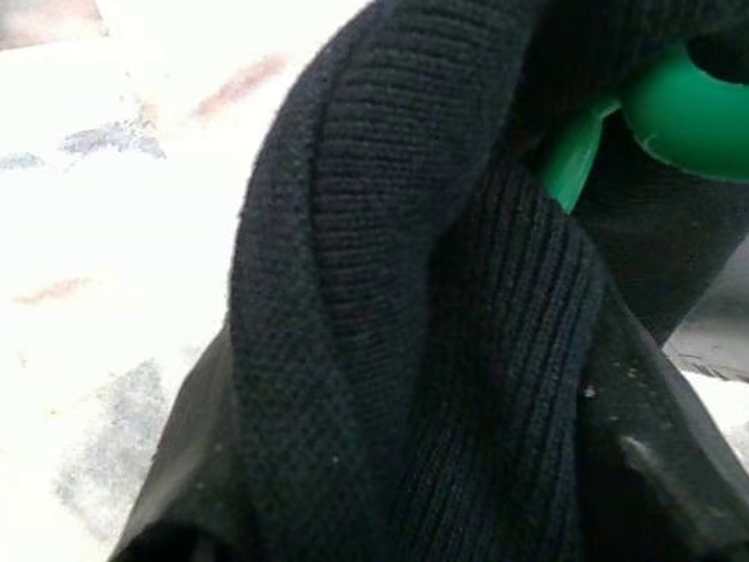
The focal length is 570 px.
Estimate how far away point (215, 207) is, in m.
0.816
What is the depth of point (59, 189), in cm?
78.3
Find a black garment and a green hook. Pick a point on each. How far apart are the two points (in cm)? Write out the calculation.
Black garment: pixel (439, 384), depth ≈ 6.7 cm
Green hook: pixel (708, 127), depth ≈ 5.8 cm
Difference in the image plane ≈ 3.9 cm
Depth difference = 6.7 - 5.8 = 0.9 cm
Straight-line distance = sqrt(difference in the image plane^2 + depth difference^2) = sqrt(3.9^2 + 0.9^2) = 4.0 cm
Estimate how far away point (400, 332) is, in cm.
6.0
